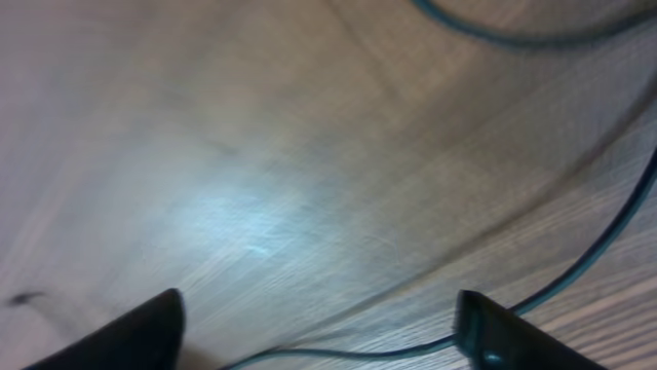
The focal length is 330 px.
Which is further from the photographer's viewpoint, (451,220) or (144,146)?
(144,146)

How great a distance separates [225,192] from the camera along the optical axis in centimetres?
20.9

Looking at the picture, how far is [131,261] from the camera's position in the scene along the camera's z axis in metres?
0.25

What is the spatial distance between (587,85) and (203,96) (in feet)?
0.63

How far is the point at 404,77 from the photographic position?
0.16 m

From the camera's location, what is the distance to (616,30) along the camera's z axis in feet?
0.42

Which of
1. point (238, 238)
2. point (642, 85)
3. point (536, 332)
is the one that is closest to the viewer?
point (536, 332)

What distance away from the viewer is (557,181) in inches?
5.67

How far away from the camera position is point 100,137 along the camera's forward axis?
0.24 metres

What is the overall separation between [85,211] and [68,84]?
0.10 metres

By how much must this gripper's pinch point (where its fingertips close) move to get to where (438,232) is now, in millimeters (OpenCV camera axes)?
(57, -11, 72)

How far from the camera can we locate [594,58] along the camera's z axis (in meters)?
0.13

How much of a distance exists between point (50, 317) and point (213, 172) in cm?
25.0

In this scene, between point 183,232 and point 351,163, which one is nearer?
point 351,163

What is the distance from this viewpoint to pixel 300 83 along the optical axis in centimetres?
17.7

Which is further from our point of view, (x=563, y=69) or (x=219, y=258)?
(x=219, y=258)

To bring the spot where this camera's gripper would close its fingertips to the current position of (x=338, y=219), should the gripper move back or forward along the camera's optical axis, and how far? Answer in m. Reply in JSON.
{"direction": "forward", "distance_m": 0.090}

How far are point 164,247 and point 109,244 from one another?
0.190 feet

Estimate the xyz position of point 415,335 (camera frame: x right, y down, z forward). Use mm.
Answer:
(50, 83, 182)

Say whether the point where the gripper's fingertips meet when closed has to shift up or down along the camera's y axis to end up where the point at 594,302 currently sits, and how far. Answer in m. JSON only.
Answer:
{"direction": "down", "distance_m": 0.018}

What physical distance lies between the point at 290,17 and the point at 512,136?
123 mm

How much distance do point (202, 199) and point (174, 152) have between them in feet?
0.12

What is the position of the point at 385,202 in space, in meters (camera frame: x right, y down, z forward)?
(0.031, 0.010, 0.174)

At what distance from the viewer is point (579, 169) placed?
0.461 ft

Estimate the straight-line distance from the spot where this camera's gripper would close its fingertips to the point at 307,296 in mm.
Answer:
113

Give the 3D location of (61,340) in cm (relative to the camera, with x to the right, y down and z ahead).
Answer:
(-24.9, 14.7, 31.1)

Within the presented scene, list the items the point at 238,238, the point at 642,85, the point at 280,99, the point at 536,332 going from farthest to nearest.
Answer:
the point at 238,238 > the point at 280,99 > the point at 642,85 > the point at 536,332
